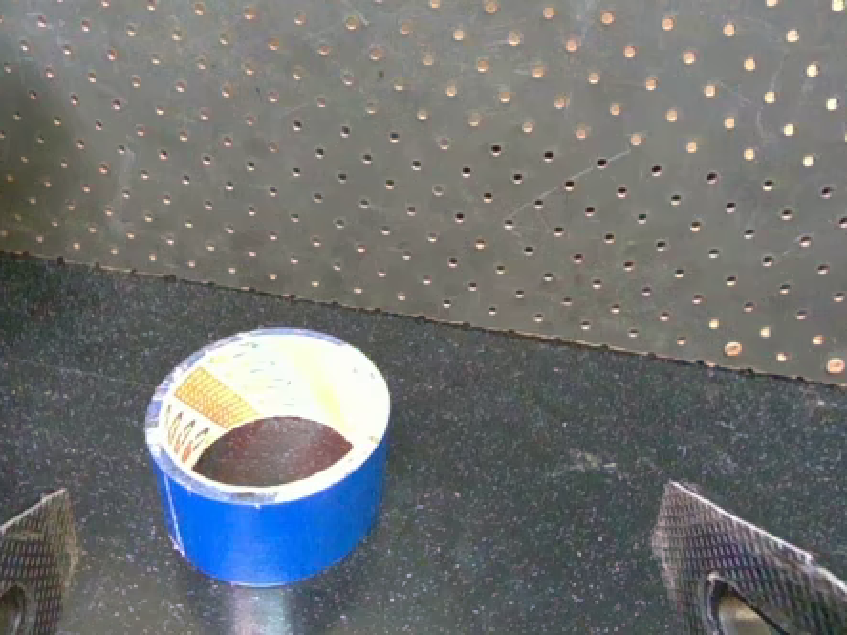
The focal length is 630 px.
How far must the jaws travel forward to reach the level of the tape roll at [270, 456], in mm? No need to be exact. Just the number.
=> 135
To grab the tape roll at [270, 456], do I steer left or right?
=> left
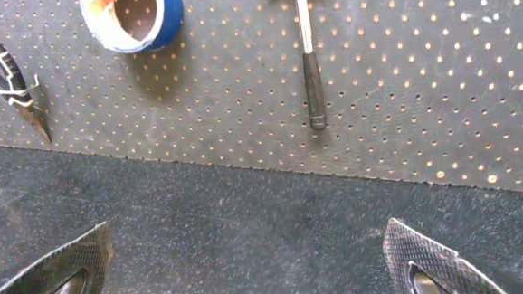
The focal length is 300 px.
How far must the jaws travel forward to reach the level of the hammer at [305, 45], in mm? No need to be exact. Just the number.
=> 233
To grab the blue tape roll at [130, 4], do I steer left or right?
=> left
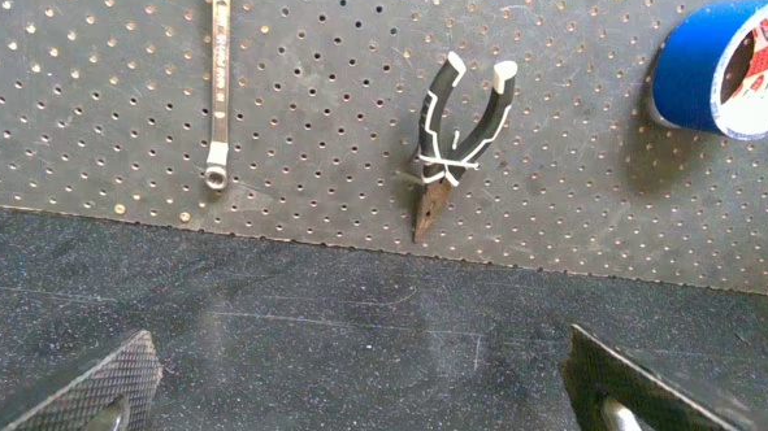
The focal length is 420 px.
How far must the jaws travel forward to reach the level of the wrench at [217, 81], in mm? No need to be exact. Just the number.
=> 235
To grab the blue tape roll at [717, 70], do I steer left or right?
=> right
